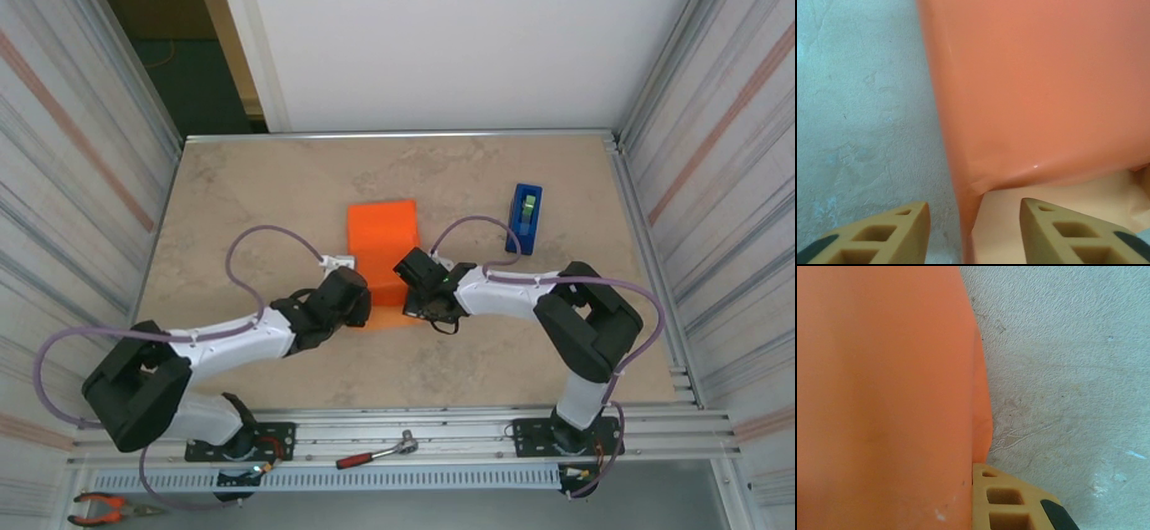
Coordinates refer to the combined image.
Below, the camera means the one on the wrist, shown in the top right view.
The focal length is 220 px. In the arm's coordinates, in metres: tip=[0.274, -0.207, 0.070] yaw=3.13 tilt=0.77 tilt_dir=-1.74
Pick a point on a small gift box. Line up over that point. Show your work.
Small gift box: pixel (1061, 198)
Going straight down, the gripper lands at: (961, 204)
Offset right in the picture ~ 0.071 m
Offset up in the picture ~ 0.004 m
Picture right, in the arm's axes = (cos(yaw), sin(yaw)) = (cos(3.13), sin(3.13)) = (-1.000, 0.012)
Picture up, in the arm's axes = (-sin(yaw), cos(yaw)) = (-0.012, -1.000)
Move = offset right * picture right + offset up * picture up = 0.071 * (-1.000, 0.012) + 0.004 * (-0.012, -1.000) = (-0.071, -0.003) m
New position = tip + move = (0.274, -0.207) + (-0.071, -0.003) = (0.203, -0.210) m
Length of the move = sqrt((-0.071)**2 + (-0.003)**2) = 0.071 m
Lined up before moving (within 0.02 m)? 0.071 >= 0.02, so no
